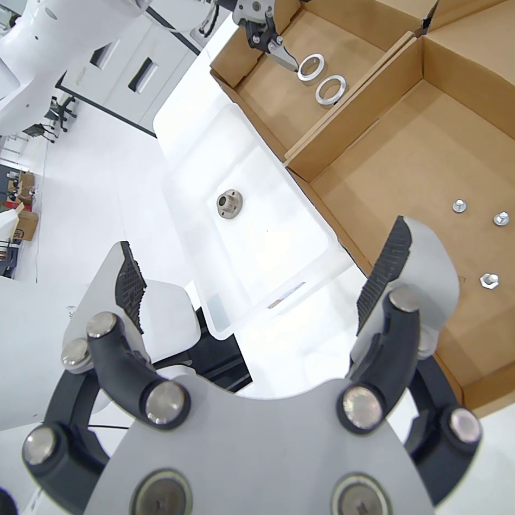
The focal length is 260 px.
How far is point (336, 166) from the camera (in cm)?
37.6
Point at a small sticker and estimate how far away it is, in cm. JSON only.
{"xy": [276, 305], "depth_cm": 34.1}
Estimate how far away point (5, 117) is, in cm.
32.2
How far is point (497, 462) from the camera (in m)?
0.21
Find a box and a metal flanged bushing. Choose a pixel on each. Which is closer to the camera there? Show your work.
Box: at (27, 221), depth ≈ 360.7 cm
Metal flanged bushing: at (319, 98), depth ≈ 40.5 cm
Compare the depths: 40.5 < 360.7
Closer: metal flanged bushing
